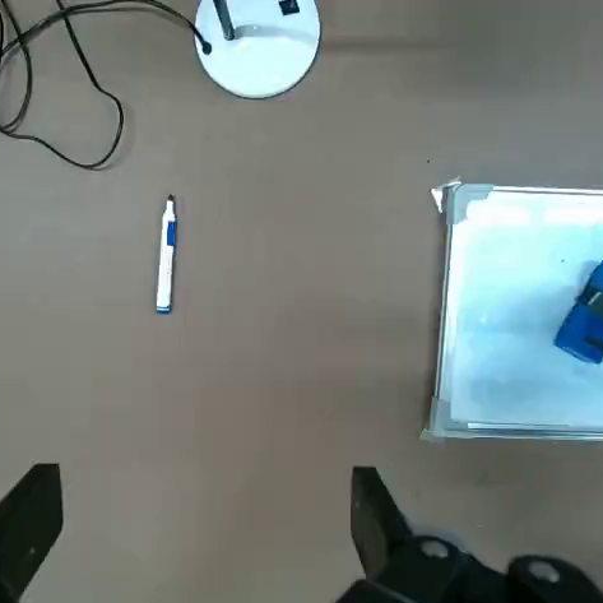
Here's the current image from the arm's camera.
- the marker at <170, 217> vertical alignment error from the gripper's centerline, hand camera: 10.7 cm up
- forward gripper travel left to the marker at <170, 217>: 42.8 cm
- side offset from the jaws to the marker at <170, 217>: 7.4 cm left
